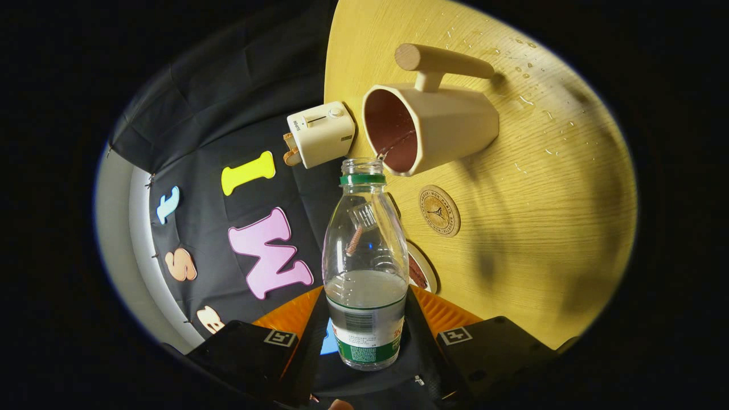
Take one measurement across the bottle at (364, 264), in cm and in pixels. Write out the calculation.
Actual size ~ 5.4 cm
Edges: (322, 264), (407, 264)
Apparent size = 407 - 322 = 85 px
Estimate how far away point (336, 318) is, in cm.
10.8
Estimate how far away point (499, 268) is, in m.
0.20
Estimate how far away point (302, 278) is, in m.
0.60
